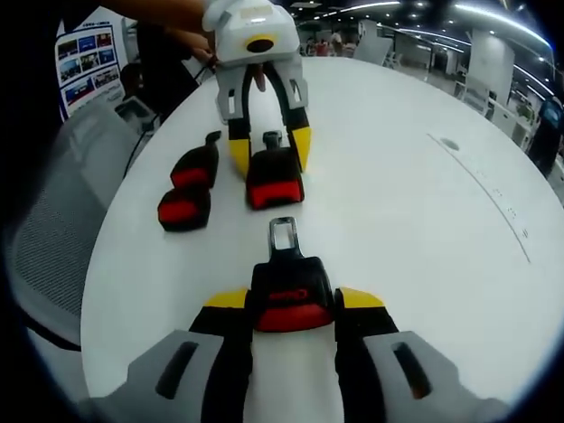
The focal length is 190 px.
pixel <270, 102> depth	0.398 m.
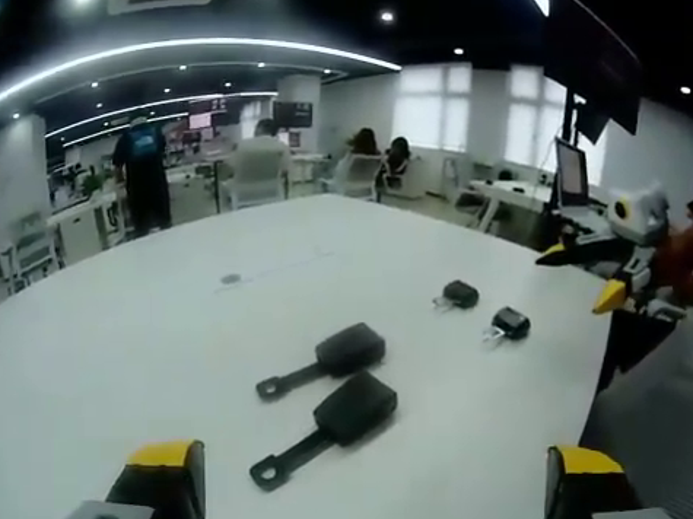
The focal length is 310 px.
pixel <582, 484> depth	0.052 m.
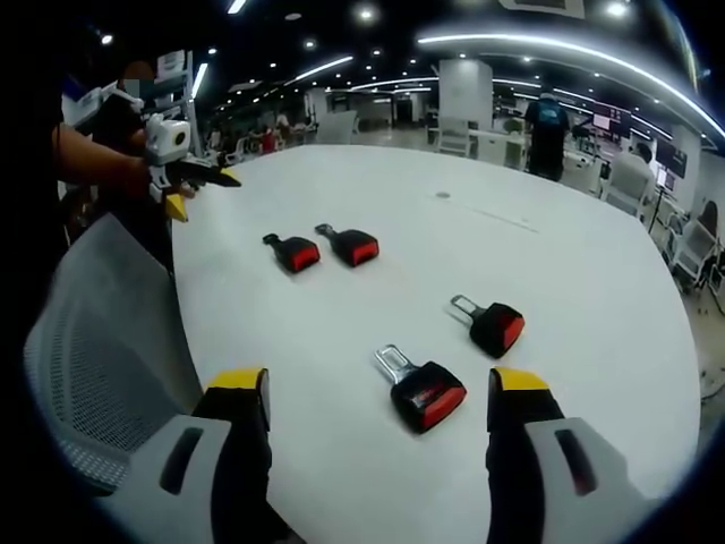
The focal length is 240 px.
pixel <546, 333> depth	0.226 m.
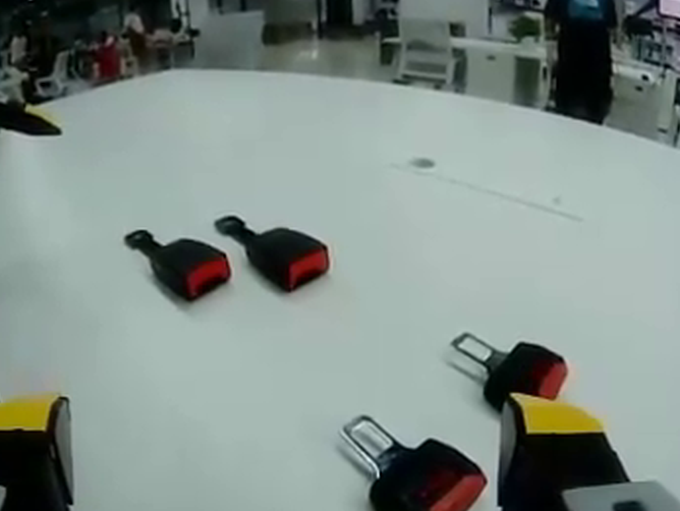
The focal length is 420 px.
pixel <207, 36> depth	1.737 m.
